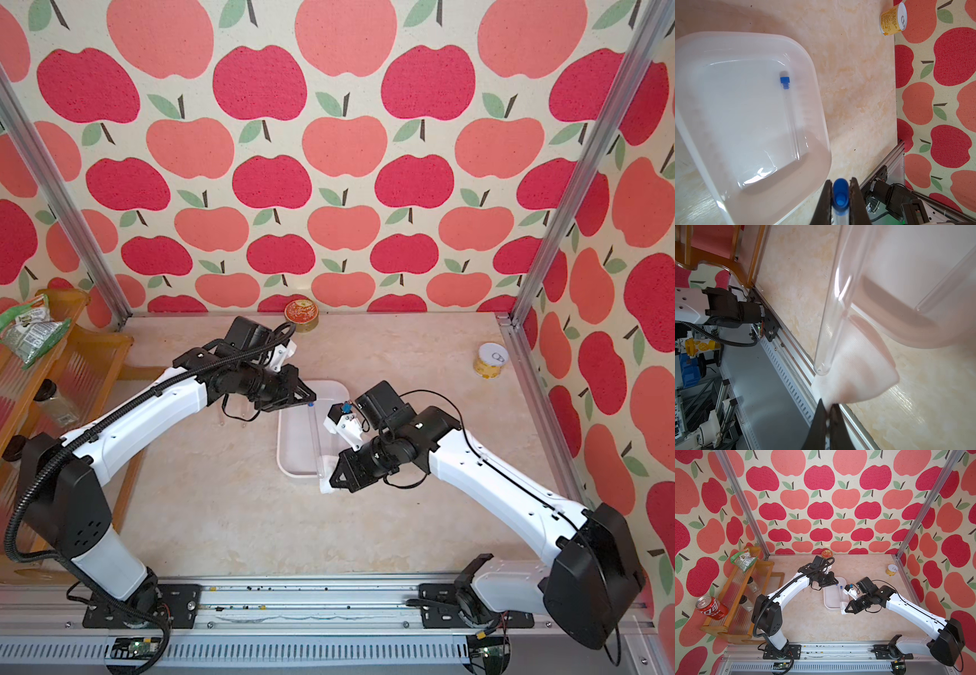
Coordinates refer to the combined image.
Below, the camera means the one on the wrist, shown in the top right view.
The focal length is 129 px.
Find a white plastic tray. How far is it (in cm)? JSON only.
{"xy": [820, 111], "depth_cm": 22.6}
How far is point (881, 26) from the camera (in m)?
0.445
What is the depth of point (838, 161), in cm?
36.1
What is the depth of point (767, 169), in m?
0.235
